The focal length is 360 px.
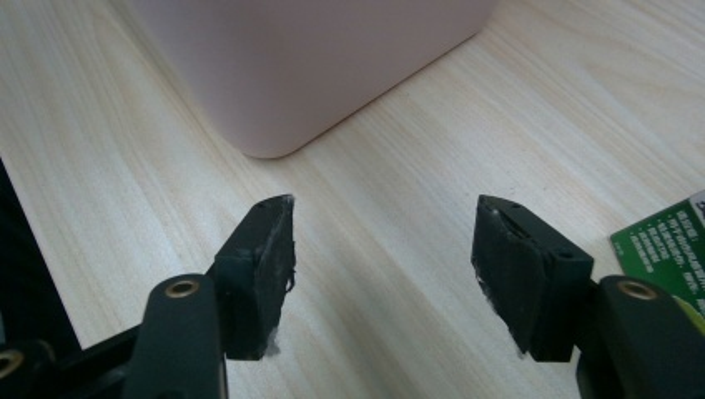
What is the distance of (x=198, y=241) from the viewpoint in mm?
142

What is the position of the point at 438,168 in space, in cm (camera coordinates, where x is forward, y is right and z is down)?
(15.1, 3.6, -1.3)

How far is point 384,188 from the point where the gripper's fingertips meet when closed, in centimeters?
3.8

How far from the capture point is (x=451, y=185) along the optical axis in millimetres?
148

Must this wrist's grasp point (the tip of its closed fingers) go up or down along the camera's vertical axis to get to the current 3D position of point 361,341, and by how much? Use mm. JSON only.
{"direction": "down", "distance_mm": 43}

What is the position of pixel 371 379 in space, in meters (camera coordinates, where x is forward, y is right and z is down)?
(0.121, 0.007, 0.061)

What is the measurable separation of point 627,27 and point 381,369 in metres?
0.201

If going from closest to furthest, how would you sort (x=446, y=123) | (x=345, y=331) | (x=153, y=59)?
(x=345, y=331), (x=446, y=123), (x=153, y=59)

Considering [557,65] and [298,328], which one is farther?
[557,65]

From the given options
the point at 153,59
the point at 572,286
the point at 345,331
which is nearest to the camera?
the point at 572,286

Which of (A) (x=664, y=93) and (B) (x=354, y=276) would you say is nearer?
(B) (x=354, y=276)

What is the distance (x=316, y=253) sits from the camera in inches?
5.46

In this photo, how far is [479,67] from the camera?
17.2cm

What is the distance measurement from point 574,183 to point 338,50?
0.108 meters

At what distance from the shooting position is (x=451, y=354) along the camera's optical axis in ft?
0.405

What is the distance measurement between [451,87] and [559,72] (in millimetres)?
52

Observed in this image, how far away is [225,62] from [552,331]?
10.2 centimetres

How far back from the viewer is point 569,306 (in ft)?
0.228

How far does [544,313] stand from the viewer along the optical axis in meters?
0.071

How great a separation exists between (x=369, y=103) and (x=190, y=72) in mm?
80

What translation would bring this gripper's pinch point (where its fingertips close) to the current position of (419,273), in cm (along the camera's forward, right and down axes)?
(2.2, 1.6, 2.1)

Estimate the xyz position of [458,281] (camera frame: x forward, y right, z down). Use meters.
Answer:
(0.133, 0.039, 0.030)

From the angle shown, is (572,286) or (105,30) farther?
(105,30)

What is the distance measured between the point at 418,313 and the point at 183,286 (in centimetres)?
8.7

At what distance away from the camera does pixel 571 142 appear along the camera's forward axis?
6.08 inches

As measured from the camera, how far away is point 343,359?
0.406 feet

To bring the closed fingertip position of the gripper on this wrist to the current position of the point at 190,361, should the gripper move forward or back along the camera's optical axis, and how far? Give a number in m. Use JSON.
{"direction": "back", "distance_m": 0.063}
